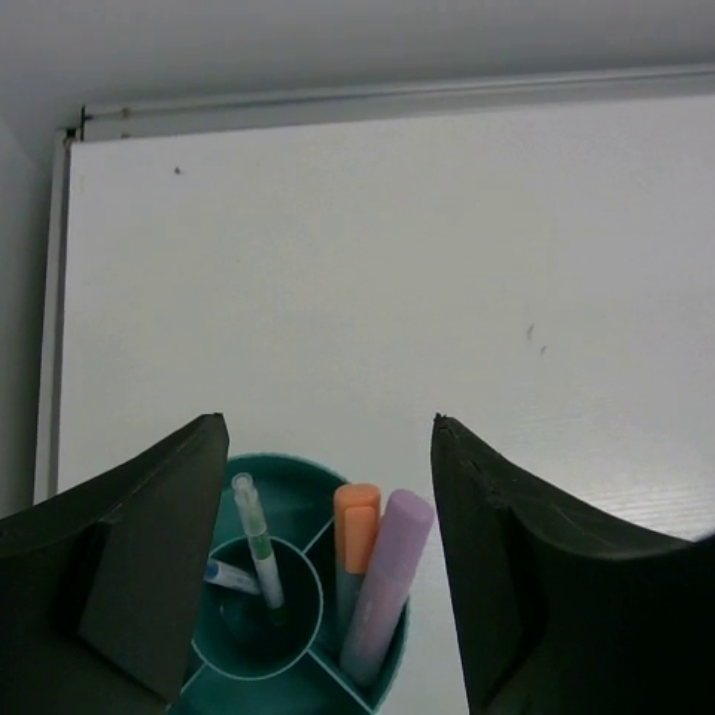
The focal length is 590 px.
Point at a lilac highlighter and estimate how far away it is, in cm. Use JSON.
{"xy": [408, 517], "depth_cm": 26.1}
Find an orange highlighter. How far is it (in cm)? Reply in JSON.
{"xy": [355, 499], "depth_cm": 28.3}
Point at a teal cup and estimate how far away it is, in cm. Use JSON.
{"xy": [259, 669], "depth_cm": 27.0}
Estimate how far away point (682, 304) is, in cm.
45.8
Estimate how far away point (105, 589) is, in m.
0.078
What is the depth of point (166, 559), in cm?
10.2
